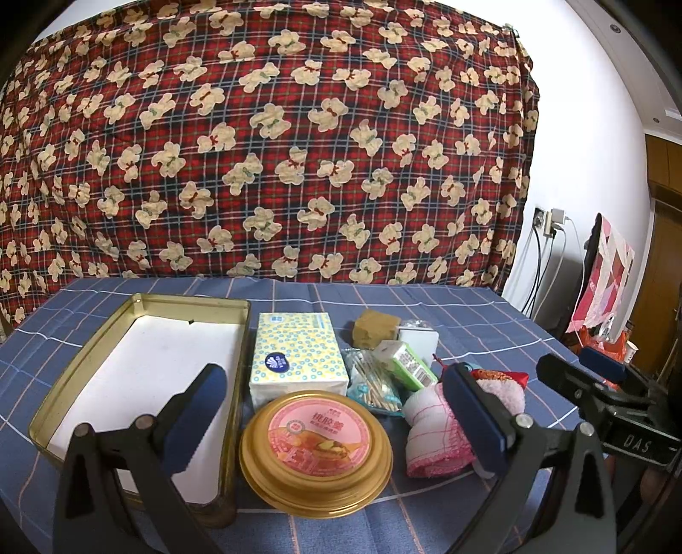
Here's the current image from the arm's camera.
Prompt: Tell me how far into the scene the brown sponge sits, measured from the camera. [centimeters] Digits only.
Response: 35.5

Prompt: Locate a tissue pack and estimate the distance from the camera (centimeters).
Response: (x=294, y=358), 24.8 cm

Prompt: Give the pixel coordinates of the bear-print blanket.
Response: (x=273, y=141)

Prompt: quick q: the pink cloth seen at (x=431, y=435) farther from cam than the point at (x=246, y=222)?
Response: No

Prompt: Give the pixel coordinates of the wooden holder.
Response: Not in view

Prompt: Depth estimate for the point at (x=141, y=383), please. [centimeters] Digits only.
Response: 22.3

